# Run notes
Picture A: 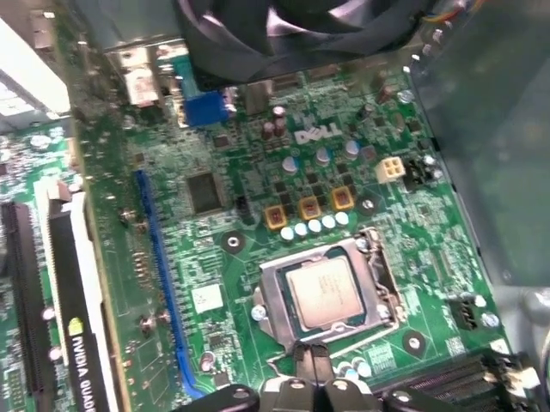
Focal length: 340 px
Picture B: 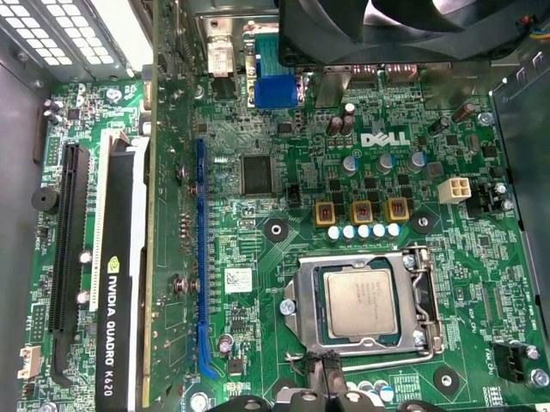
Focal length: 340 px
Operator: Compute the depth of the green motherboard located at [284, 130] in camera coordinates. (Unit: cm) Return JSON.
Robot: {"answer_cm": 18.1}
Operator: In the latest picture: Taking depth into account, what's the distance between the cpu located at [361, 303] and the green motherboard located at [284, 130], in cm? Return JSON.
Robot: {"answer_cm": 9.6}
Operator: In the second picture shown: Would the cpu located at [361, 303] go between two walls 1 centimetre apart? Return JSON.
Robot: {"answer": false}
